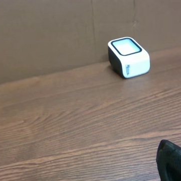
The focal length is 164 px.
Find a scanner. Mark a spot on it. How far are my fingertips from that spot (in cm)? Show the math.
Where the fingertips would meet: pixel (66, 148), depth ≈ 9.5 cm
Scanner: pixel (128, 58), depth ≈ 46.3 cm
Forward = object depth - fingertip depth = 46.3 - 9.5 = 36.8 cm
Right of the fingertips ≈ 17.2 cm
Down from the fingertips ≈ -12.7 cm
Total distance = √(forward² + right² + down²) = √(36.8² + 17.2² + (-12.7)²) = 42.6 cm
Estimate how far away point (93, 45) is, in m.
0.60
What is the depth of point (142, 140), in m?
0.29
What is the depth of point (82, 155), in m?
0.29
